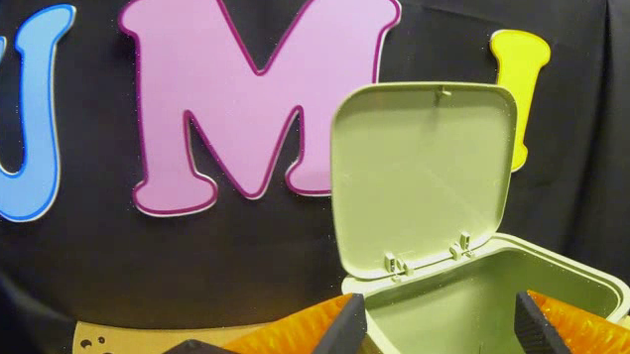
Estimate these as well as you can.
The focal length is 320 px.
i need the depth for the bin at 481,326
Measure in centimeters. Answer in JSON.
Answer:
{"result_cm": 33.7}
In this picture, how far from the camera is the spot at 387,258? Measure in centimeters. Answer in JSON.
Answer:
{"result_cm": 27.8}
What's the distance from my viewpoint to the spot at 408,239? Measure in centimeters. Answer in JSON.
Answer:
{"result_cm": 27.8}
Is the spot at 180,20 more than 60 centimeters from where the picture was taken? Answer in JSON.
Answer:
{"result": false}
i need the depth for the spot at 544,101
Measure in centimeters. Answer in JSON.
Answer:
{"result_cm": 45.0}
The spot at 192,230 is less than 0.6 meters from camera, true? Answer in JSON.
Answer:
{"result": true}
